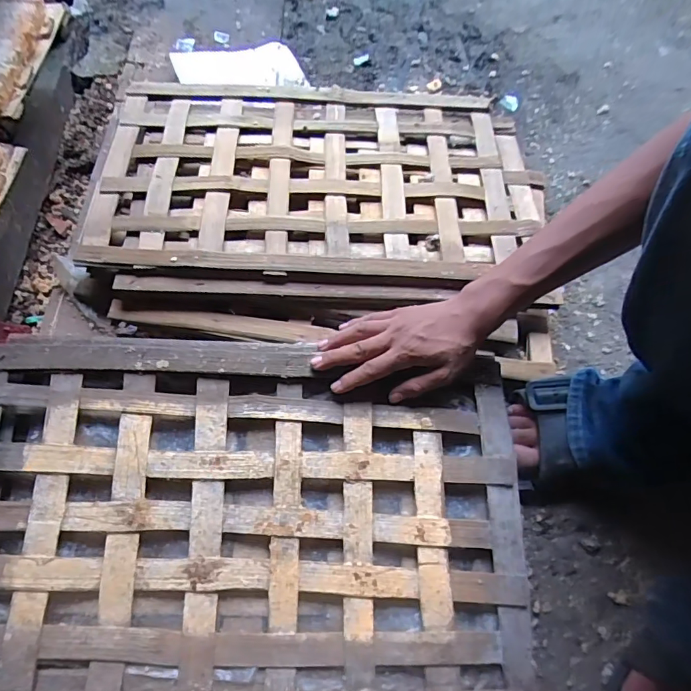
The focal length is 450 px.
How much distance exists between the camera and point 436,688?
379 mm

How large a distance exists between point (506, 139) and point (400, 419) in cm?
48.7

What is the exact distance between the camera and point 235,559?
0.400 m

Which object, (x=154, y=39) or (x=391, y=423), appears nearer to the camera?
(x=391, y=423)

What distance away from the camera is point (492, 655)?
39.7 cm

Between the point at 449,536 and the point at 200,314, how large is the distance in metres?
0.367

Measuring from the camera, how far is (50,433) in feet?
1.361

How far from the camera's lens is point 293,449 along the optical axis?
44.3 cm

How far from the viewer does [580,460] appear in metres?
0.476

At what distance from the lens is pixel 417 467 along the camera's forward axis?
1.480 feet

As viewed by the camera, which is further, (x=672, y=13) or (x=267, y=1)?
(x=672, y=13)

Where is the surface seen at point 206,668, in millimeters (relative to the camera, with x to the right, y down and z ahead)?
(-121, 283, 361)

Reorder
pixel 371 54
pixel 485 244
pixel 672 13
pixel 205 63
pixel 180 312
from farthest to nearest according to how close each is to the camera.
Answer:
1. pixel 672 13
2. pixel 371 54
3. pixel 205 63
4. pixel 485 244
5. pixel 180 312

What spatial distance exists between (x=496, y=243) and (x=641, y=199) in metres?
0.207

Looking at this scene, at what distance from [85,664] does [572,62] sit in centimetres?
113.8

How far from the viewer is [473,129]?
0.703 meters

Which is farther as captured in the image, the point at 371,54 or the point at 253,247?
the point at 371,54

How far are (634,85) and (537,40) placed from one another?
19.8 centimetres

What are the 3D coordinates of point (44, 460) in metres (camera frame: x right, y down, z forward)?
(-0.289, 0.111, 0.403)

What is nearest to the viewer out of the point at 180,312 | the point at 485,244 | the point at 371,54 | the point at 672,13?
the point at 180,312

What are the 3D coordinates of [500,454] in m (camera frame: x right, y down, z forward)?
(0.157, 0.113, 0.464)

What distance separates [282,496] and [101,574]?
0.177 m

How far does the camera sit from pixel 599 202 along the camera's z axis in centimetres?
41.7
